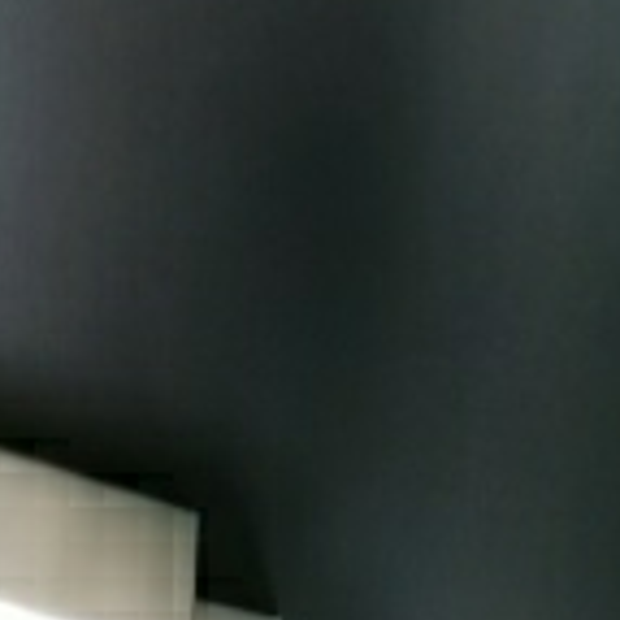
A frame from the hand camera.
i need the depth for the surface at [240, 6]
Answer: The surface at [240, 6] sits about 5.4 inches away.
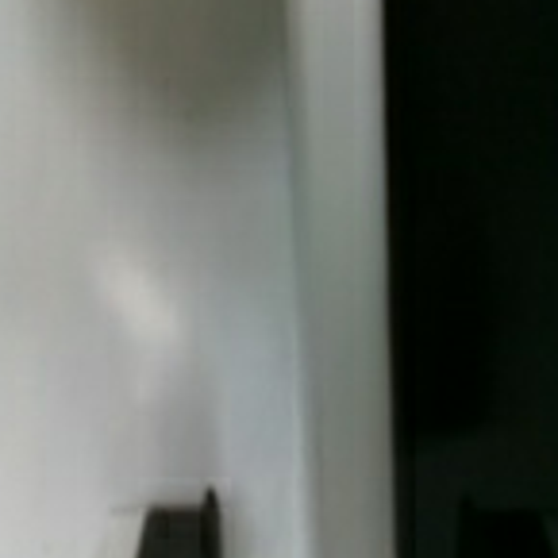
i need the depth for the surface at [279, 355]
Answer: The surface at [279, 355] sits about 3.1 inches away.
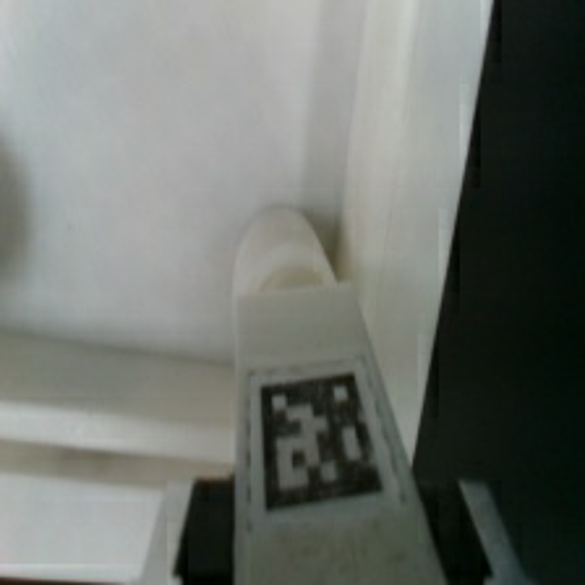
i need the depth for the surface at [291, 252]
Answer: The surface at [291, 252] sits about 4.1 inches away.
